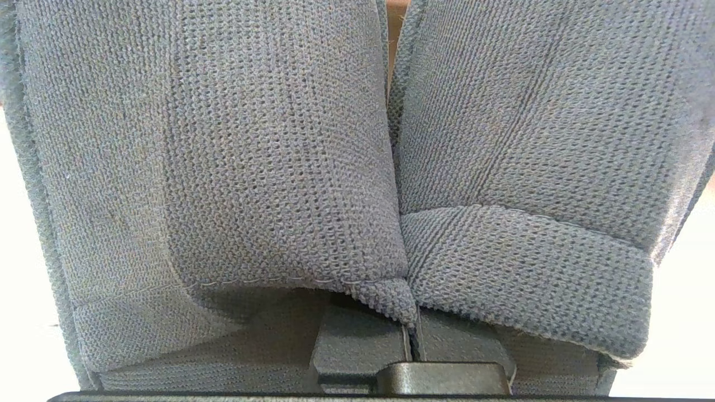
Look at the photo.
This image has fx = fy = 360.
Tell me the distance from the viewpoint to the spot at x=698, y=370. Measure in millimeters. ~676 mm
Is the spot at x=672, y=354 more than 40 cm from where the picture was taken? yes
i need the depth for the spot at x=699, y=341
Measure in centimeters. ~70.2 cm
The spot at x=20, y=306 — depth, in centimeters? ~64.4 cm
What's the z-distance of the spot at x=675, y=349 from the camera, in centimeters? ~69.2 cm
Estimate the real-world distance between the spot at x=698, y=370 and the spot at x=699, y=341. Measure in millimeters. ~57 mm
